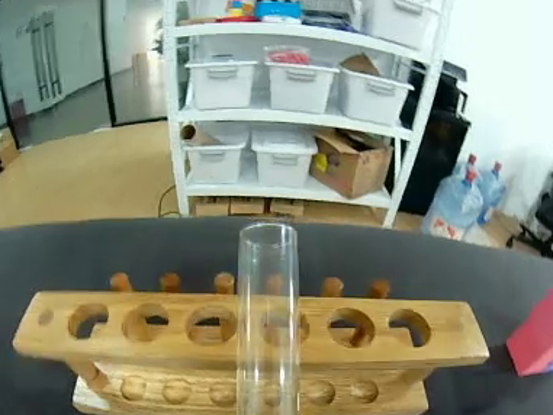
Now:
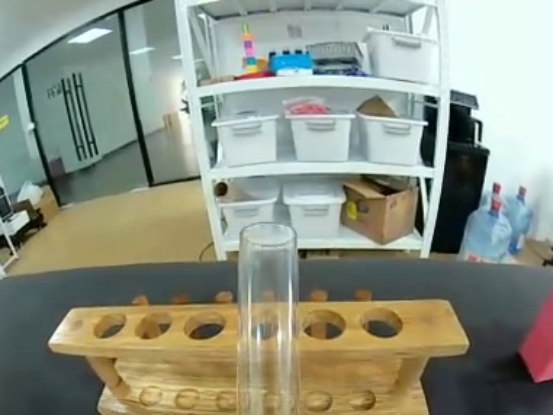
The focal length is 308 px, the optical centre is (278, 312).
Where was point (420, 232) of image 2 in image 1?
[388, 191]
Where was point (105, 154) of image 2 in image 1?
[68, 94]
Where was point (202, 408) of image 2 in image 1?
[194, 402]
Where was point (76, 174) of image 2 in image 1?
[37, 116]
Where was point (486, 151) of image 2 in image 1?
[468, 123]
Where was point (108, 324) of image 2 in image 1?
[84, 315]
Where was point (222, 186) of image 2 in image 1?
[190, 129]
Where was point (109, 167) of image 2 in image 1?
[71, 107]
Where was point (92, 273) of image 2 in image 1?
[53, 230]
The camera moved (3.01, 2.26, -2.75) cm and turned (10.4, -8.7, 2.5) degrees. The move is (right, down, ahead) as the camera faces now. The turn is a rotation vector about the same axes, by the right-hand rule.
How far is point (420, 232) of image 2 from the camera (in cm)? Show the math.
In image 1: (388, 191)
Lens distortion: too large to triangulate
Depth ≈ 163.5 cm
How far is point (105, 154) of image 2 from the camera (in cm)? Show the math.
In image 1: (68, 94)
Lens distortion: too large to triangulate
Depth ≈ 283.5 cm
